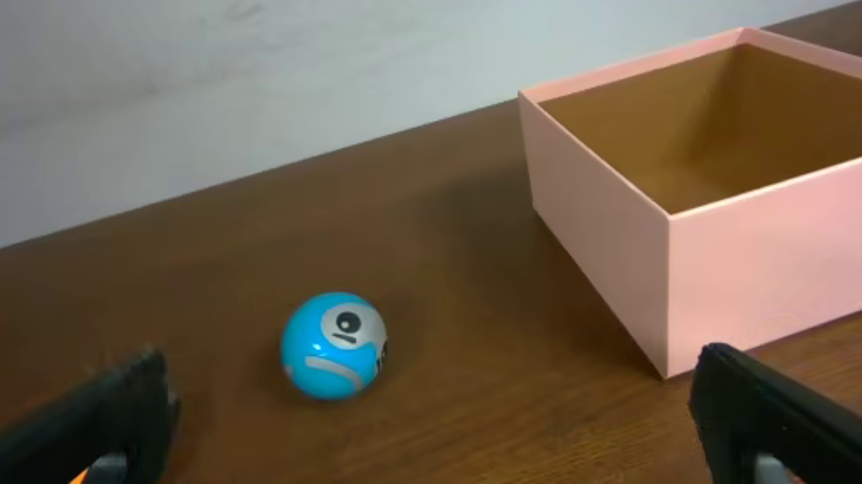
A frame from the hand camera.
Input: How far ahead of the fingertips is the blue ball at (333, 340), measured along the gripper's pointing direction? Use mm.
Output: 150 millimetres from the fingertips.
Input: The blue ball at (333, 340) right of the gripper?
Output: No.
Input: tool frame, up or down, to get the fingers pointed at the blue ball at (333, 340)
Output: The gripper should go down.
